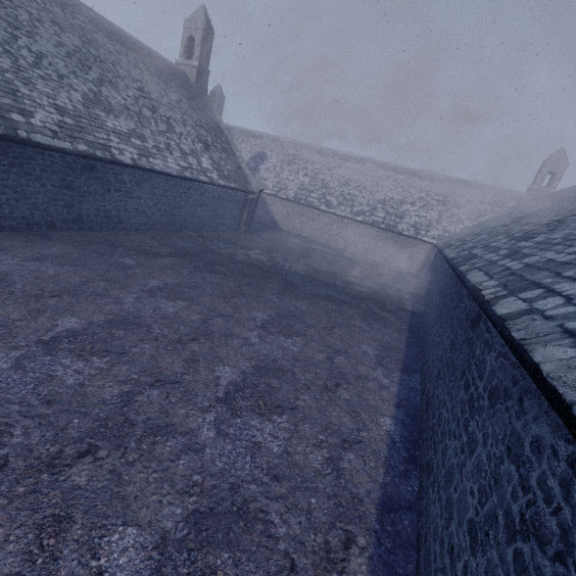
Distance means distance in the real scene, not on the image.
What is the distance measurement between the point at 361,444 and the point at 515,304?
3196mm

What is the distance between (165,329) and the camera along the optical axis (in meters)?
6.98

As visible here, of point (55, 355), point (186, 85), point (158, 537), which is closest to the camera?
point (158, 537)

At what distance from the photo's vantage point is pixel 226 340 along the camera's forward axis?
288 inches

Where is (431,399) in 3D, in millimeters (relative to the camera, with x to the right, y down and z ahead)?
(2829, 2207, 6198)

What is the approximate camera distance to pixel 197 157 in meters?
17.8

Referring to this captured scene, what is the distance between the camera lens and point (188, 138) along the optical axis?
58.6 feet

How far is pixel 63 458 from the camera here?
3576 millimetres

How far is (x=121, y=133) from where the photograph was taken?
43.6 ft

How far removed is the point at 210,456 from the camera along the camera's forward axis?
13.7 ft

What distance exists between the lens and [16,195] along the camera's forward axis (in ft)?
32.2

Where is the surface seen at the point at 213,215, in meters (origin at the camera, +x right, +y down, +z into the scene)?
(-4.63, -4.46, 19.32)

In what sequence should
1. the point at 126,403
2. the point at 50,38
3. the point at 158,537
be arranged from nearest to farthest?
1. the point at 158,537
2. the point at 126,403
3. the point at 50,38

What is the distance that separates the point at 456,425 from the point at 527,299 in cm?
187

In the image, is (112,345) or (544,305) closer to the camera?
(544,305)

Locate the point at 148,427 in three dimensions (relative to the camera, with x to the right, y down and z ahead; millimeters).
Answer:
(-1987, 1985, 4342)

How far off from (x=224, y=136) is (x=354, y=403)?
21.4m

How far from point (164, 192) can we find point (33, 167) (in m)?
5.68

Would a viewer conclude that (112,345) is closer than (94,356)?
No

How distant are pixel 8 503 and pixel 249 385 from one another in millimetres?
3583

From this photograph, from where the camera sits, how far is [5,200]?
31.6ft

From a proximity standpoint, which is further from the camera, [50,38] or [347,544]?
[50,38]

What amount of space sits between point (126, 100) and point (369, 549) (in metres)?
18.1
